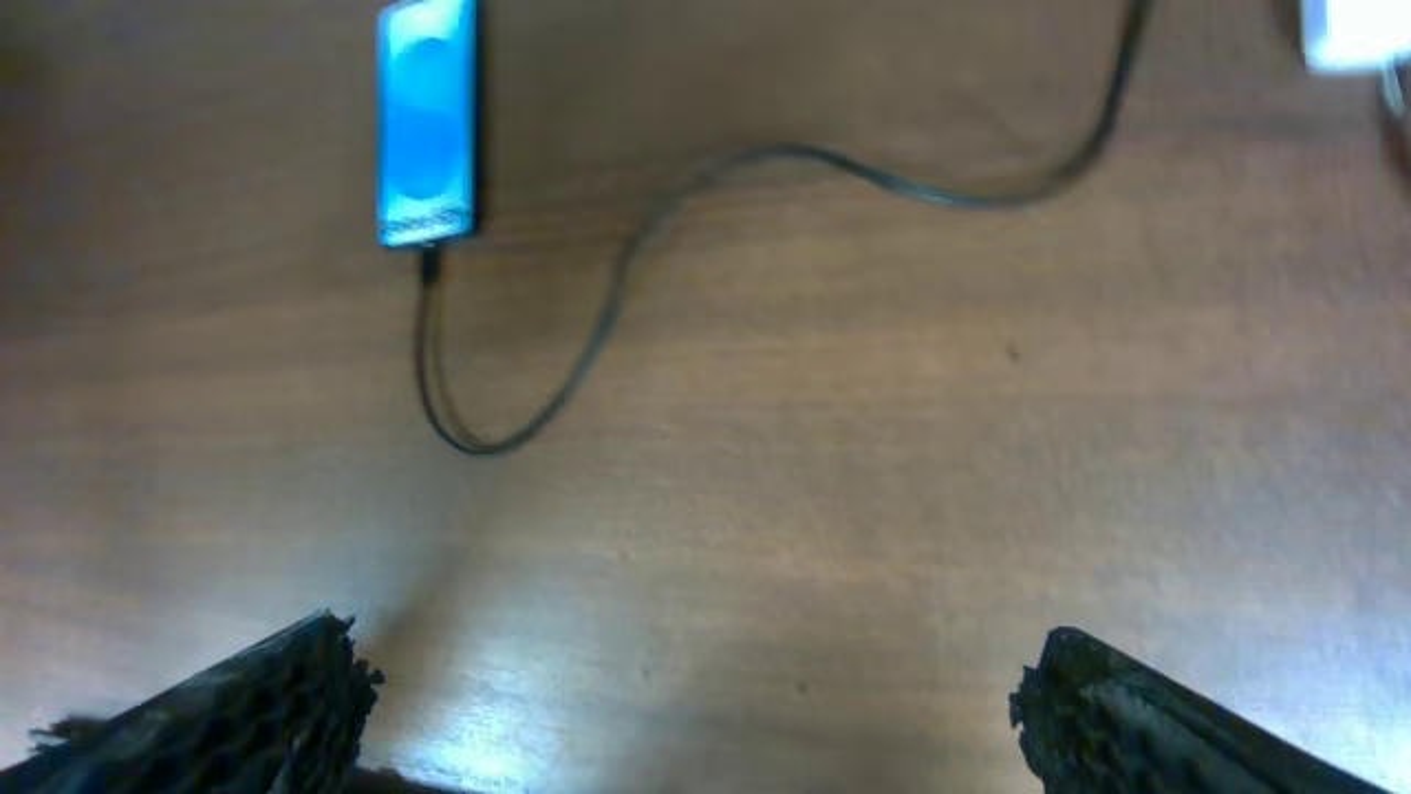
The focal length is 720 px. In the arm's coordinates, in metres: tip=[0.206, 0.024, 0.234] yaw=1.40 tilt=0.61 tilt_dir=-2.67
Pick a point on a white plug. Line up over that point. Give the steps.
White plug: pixel (1359, 45)
Spot straight below the gripper: (913, 497)
Gap right in the picture ~ 0.161 m
Gap up in the picture ~ 0.173 m
Picture right, in the arm's axes = (cos(yaw), sin(yaw)) = (cos(1.40), sin(1.40)) = (0.170, 0.985)
Picture up, in the arm's axes = (-sin(yaw), cos(yaw)) = (-0.985, 0.170)
Move = gap right * picture right + gap up * picture up = 0.161 * (0.170, 0.985) + 0.173 * (-0.985, 0.170) = (-0.143, 0.188) m
New position = tip + move = (0.206, 0.024) + (-0.143, 0.188) = (0.063, 0.212) m
Length of the move = sqrt((-0.143)**2 + 0.188**2) = 0.236 m
Lined up already (within 0.02 m)? 0.236 >= 0.02, so no
